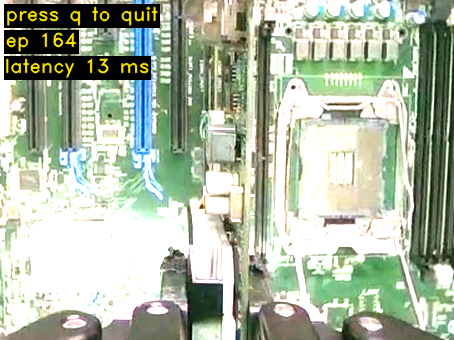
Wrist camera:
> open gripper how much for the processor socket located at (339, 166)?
It measures about 7.8 cm.
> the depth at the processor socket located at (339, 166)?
28.8 cm.
